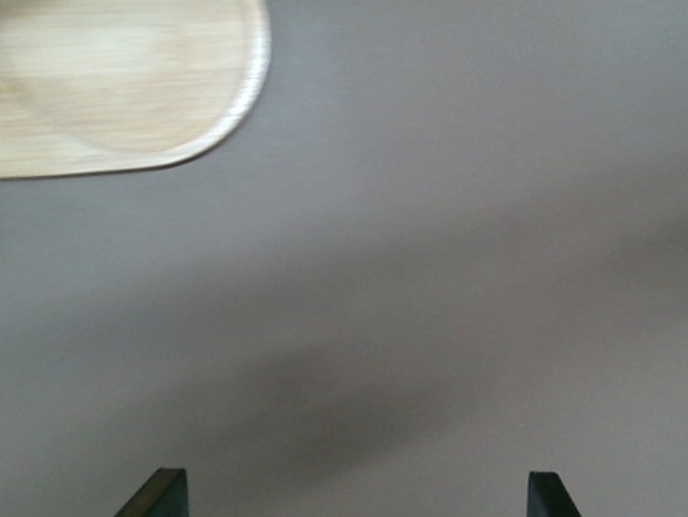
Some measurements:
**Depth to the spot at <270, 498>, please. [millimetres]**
347

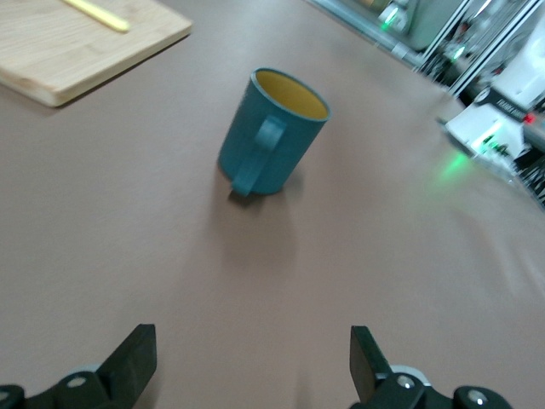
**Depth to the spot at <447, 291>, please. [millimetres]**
368

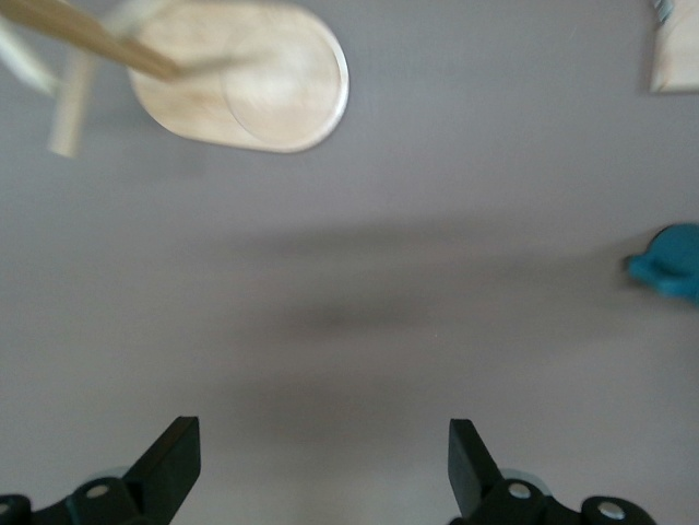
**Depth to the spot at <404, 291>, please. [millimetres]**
491

